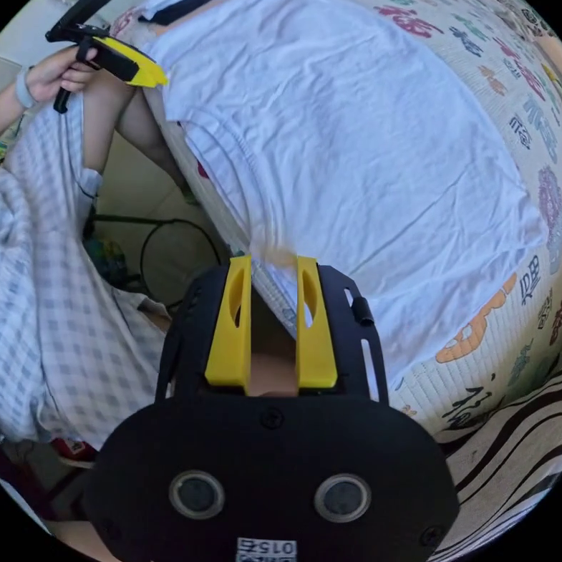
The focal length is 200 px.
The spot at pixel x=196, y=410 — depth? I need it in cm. 4.7cm.
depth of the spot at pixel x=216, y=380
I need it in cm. 6.1cm.
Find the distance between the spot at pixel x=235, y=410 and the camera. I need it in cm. 4.9cm.
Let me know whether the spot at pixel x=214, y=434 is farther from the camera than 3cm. Yes.
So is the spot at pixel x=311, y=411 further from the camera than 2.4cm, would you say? Yes.
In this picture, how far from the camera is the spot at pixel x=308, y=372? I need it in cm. 6.4cm.
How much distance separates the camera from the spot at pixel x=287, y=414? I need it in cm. 4.8cm.
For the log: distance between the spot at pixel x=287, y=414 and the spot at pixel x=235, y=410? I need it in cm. 1.4cm.
